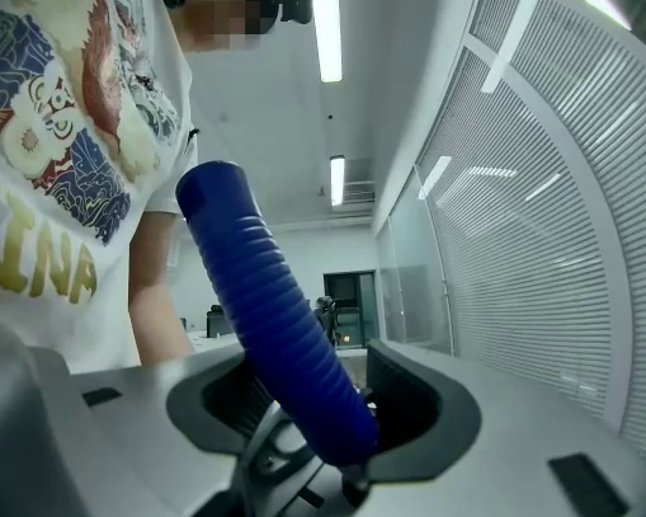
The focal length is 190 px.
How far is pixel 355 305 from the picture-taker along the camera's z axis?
15.008ft

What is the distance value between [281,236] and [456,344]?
4320mm

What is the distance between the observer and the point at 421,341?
2044mm

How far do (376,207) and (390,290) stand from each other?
5.738ft

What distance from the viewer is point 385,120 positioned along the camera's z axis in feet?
7.992

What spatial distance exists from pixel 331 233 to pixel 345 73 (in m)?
3.421

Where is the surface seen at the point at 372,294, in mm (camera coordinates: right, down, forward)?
(1210, 878, 4568)

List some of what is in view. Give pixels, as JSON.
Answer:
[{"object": "handle", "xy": [272, 302]}]

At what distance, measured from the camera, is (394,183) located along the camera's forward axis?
8.484 feet

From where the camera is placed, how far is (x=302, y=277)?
4604mm

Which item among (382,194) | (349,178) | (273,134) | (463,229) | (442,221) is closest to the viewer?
(463,229)

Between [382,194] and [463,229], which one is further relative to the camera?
[382,194]

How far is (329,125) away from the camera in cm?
279.7

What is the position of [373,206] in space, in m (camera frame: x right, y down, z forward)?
(1.153, -1.169, 4.117)

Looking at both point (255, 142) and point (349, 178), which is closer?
point (255, 142)

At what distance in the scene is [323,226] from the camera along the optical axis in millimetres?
4525

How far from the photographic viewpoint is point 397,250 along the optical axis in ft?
9.210

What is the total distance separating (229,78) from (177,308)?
215.31 inches
